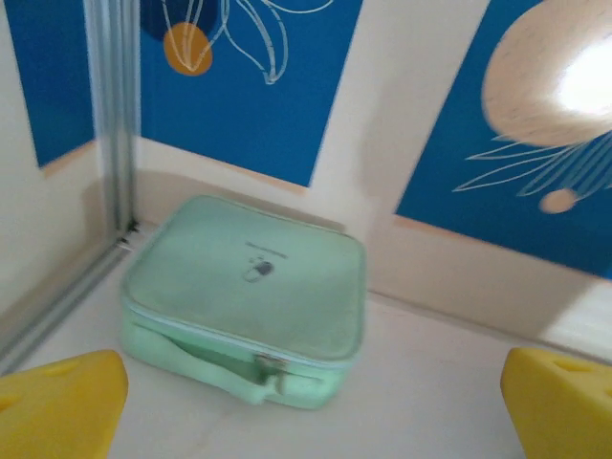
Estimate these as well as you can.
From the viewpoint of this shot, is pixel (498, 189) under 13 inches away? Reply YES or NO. NO
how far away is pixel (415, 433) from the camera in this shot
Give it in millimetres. Around 406 millimetres
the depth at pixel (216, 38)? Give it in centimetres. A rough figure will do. Around 44 centimetres
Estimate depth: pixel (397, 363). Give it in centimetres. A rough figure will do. Around 48 centimetres
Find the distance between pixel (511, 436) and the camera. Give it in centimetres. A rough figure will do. Around 43 centimetres
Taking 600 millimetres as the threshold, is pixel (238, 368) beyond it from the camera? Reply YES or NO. NO
